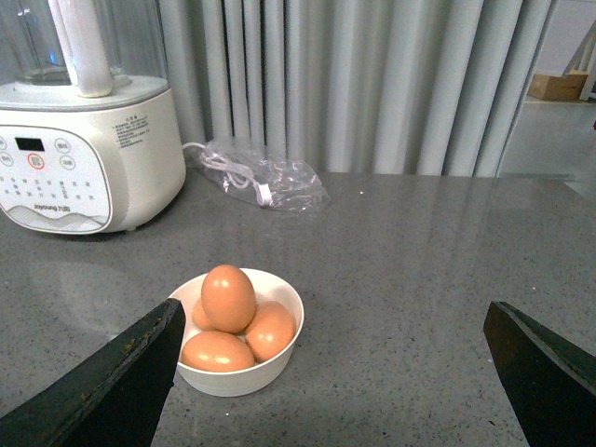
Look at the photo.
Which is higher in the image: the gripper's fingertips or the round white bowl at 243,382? The gripper's fingertips
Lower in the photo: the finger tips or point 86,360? Point 86,360
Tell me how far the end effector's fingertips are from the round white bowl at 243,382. 19.9 centimeters
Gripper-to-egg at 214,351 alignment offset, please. Left 7.2 centimeters, then down 15.1 centimeters
